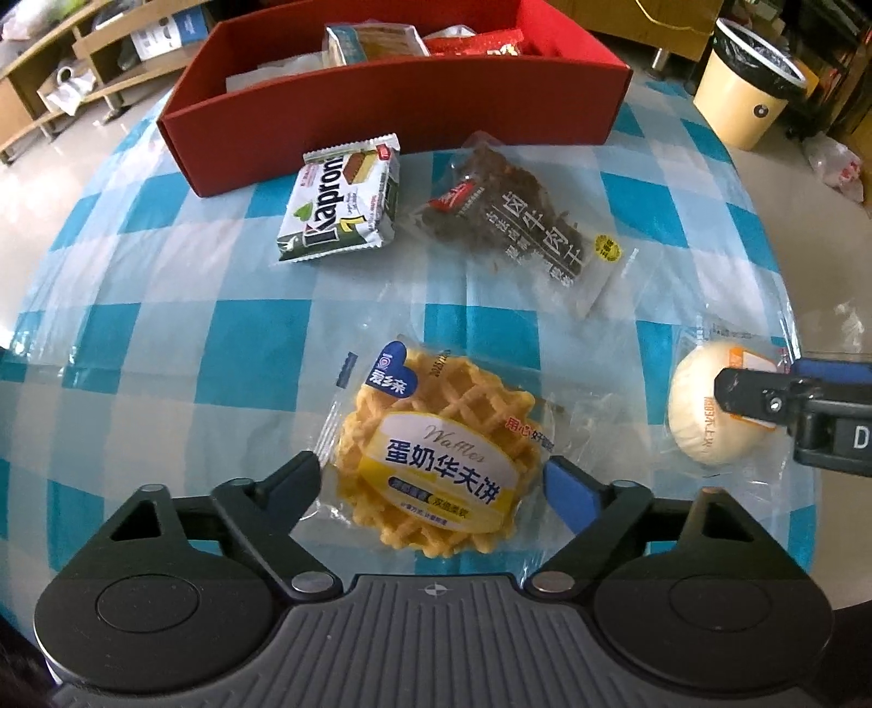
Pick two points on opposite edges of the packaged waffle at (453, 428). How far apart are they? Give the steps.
Real span ~ 7.2 cm
Edge pixels: (415, 549), (476, 360)
Apparent span = sqrt((476 - 415)**2 + (549 - 360)**2) = 199 px
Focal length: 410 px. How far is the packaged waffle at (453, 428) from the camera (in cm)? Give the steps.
Depth = focal length * real span / apparent span = 410 * 7.2 / 199 = 14.8 cm
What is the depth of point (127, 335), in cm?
18.2
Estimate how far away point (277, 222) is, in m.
0.21
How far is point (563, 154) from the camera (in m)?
0.24
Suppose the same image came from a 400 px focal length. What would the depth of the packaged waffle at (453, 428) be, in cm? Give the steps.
Depth = focal length * real span / apparent span = 400 * 7.2 / 199 = 14.5 cm
